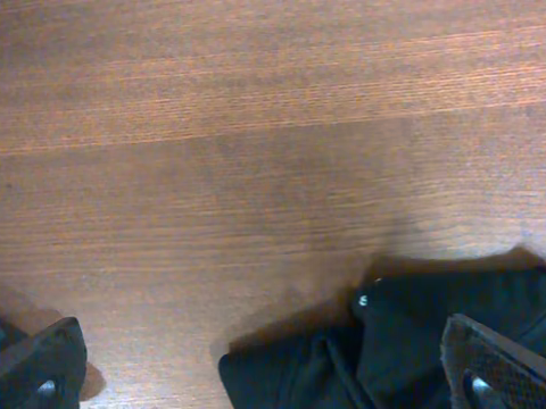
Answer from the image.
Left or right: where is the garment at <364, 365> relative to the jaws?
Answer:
Right.
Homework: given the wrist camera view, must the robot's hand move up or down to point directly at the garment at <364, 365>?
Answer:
Down.
